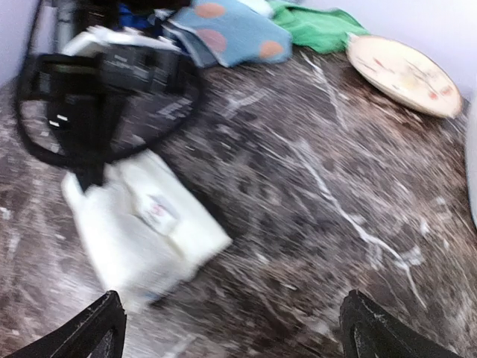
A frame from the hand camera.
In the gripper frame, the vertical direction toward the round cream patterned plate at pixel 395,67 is up.
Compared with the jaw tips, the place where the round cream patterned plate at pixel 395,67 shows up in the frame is higher.
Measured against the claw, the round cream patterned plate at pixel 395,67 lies right.
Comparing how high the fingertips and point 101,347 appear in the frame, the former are higher.
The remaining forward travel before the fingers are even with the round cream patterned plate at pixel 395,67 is 31.4 centimeters.
